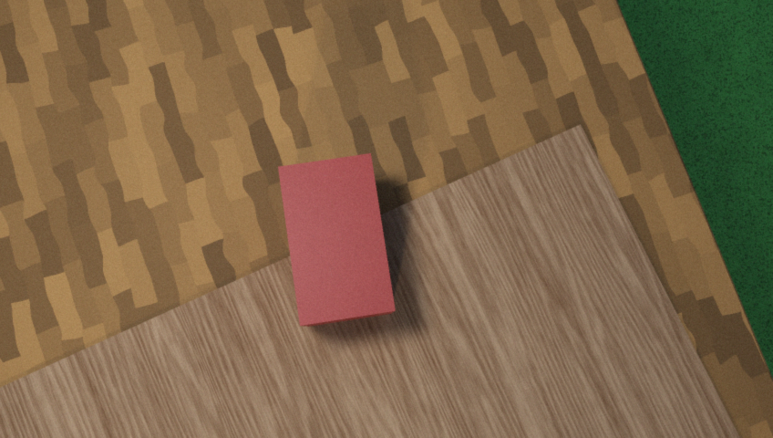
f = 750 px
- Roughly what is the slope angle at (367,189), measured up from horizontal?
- 0 degrees
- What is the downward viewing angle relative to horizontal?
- 81 degrees
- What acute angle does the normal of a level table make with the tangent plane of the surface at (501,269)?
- 90 degrees
